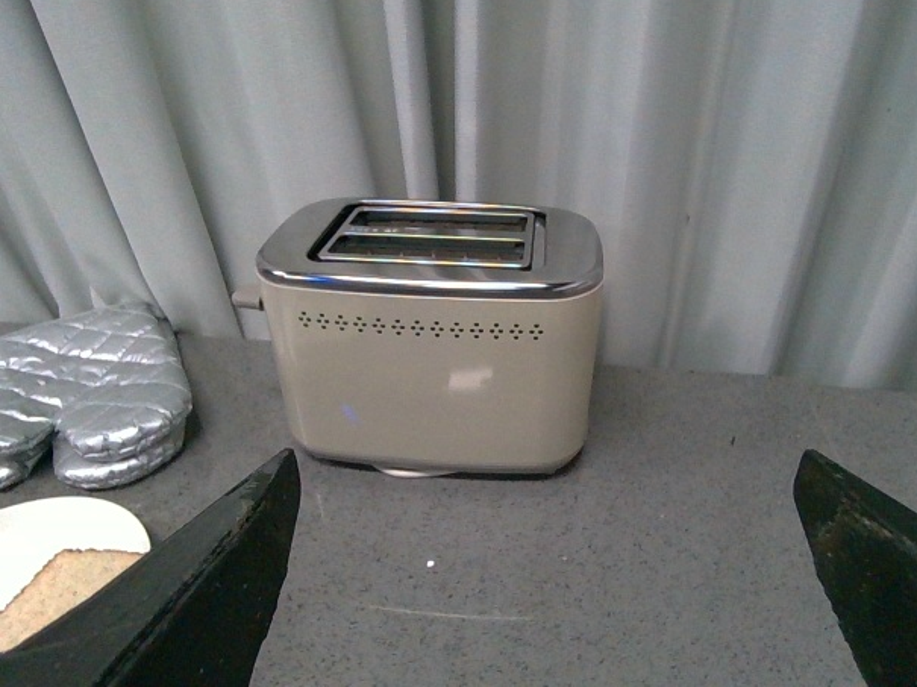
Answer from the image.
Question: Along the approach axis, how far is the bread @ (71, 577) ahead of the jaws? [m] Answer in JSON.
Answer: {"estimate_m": 0.190}

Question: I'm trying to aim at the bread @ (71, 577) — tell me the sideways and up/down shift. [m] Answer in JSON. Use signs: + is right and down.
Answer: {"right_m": -0.289, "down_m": 0.278}

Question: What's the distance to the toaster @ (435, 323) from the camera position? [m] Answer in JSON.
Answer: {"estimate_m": 0.410}

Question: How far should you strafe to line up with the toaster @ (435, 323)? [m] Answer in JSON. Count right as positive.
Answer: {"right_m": -0.043}

